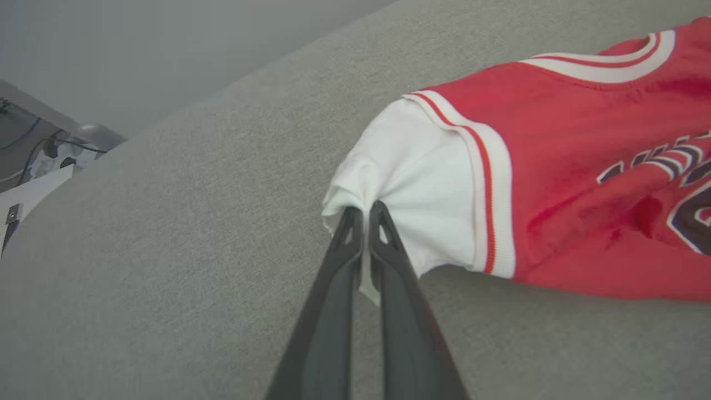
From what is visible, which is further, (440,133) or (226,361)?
(226,361)

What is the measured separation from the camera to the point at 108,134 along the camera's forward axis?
485 mm

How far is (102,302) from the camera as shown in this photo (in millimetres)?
203

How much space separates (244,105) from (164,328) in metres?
0.197

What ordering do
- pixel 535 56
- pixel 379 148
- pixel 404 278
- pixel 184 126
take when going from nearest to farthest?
pixel 404 278 → pixel 379 148 → pixel 535 56 → pixel 184 126

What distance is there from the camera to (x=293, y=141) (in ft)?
0.750

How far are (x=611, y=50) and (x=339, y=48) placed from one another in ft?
0.758

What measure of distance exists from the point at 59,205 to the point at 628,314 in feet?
1.569

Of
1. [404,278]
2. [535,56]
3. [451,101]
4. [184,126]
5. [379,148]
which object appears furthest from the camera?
[184,126]

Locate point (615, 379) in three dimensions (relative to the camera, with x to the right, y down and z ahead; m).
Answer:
(0.151, 0.109, 0.146)

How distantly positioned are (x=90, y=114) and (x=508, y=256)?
63.3cm

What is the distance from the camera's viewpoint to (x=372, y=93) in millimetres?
236

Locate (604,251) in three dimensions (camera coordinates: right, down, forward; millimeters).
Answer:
(136, 33, 142)

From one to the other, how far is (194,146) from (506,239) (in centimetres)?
25.8

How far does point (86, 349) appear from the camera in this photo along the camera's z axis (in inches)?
7.60

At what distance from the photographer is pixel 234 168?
0.746ft

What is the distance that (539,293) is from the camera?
16.4 centimetres

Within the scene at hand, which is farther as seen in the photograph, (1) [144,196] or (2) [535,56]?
(1) [144,196]

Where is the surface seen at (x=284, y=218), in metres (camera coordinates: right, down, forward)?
(-0.053, 0.020, 0.203)

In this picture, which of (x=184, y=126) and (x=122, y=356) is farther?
(x=184, y=126)

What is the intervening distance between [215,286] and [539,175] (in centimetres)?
21.7

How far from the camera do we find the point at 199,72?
462 mm

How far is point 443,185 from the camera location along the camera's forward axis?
0.127 metres
